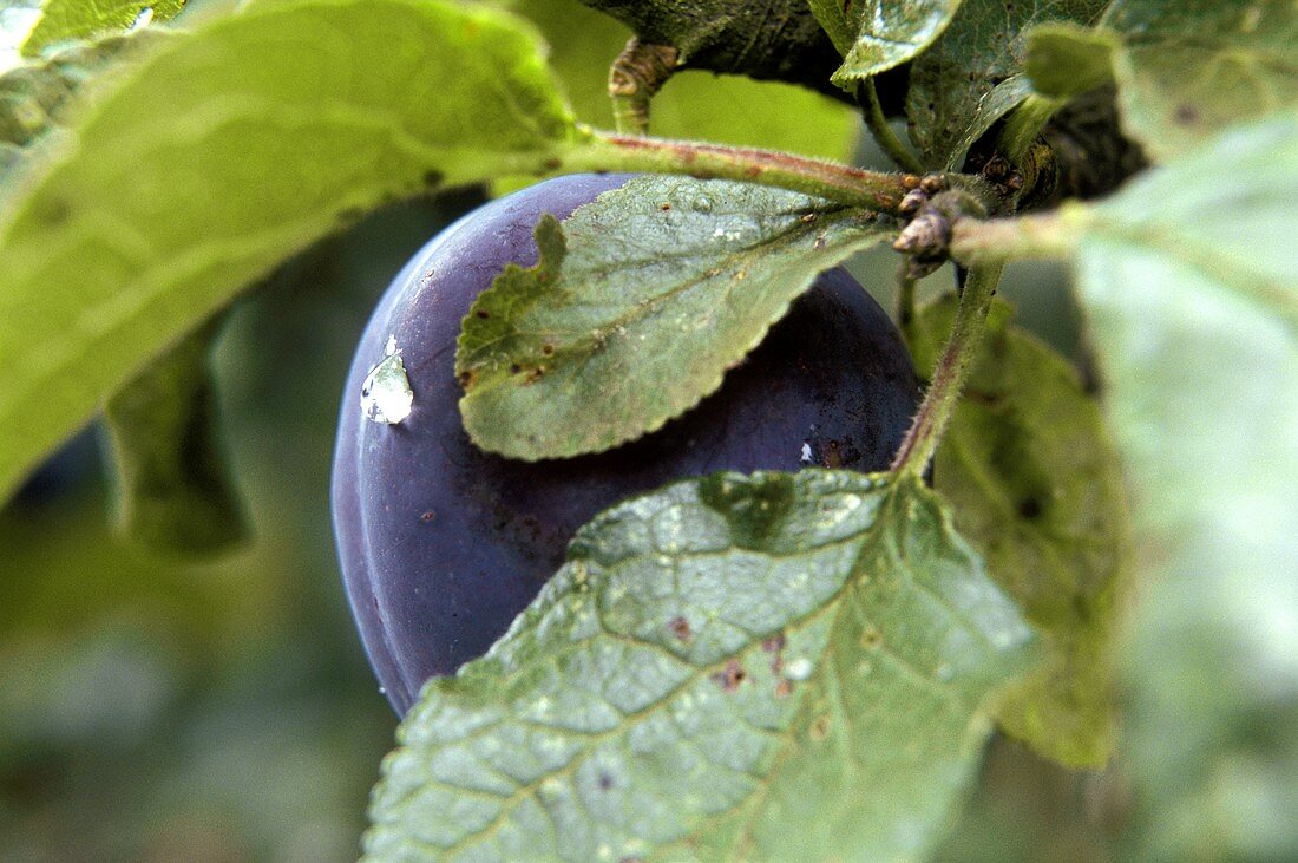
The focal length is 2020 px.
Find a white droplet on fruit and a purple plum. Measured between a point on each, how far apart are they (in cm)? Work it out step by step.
White droplet on fruit: pixel (387, 388), depth ≈ 13.6 cm
Purple plum: pixel (524, 517), depth ≈ 13.0 cm
Gap in the image plane ≈ 1.3 cm
Depth gap = 13.6 - 13.0 = 0.6 cm
Total distance = √(gap in the image plane² + depth gap²) = √(1.3² + 0.6²) = 1.4 cm
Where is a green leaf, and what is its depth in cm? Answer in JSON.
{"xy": [1040, 523], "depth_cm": 16.5}
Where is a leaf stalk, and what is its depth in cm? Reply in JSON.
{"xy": [739, 168], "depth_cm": 12.4}
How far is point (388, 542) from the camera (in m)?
0.136
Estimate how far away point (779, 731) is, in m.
0.116
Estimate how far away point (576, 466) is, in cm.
13.0
